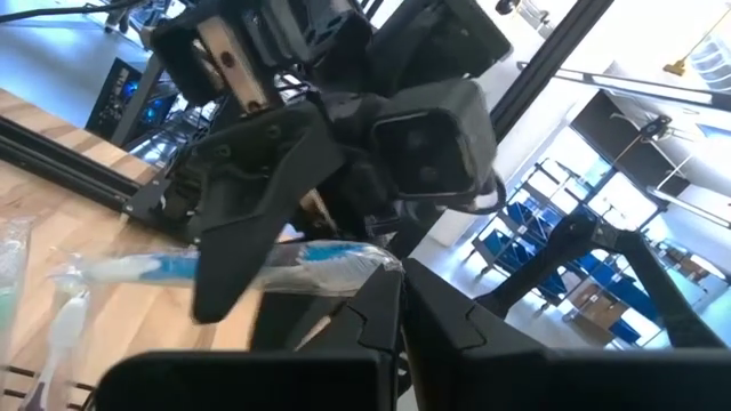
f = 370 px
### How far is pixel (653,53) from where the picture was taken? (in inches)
About 113.0 inches.

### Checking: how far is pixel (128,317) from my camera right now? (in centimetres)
Approximately 43.2 centimetres.

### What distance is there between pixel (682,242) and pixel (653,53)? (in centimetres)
Roughly 291.0 centimetres.

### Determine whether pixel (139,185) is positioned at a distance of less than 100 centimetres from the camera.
Yes

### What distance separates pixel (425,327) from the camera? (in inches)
Somewhere near 3.0 inches.

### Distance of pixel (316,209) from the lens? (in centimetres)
Roughly 17.9 centimetres from the viewpoint.

